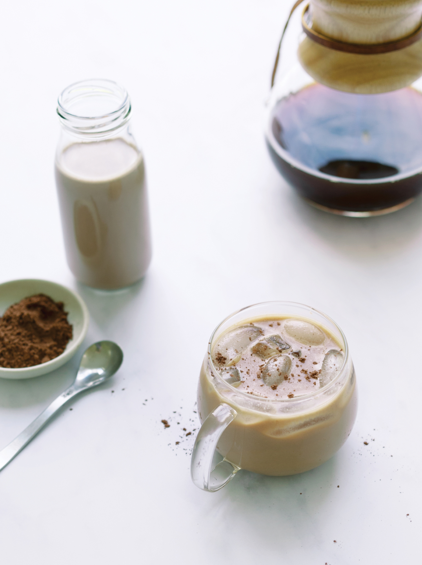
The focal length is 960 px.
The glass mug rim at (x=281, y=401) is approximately 0.077 m in width.
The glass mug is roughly 0.092 m across.
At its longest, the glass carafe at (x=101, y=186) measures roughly 0.142 m.
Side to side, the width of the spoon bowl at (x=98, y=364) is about 0.023 m.
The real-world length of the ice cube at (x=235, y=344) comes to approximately 0.033 m.
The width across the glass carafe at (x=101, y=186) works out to 0.060 m.
